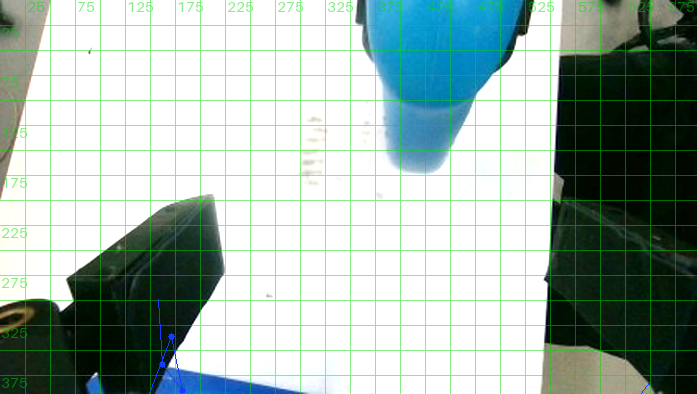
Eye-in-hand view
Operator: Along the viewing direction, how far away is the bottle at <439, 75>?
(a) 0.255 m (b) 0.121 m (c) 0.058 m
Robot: (b)
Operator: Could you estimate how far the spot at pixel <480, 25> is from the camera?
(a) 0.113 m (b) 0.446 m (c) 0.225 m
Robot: (a)
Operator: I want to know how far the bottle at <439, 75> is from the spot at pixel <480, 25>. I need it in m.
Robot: 0.019 m
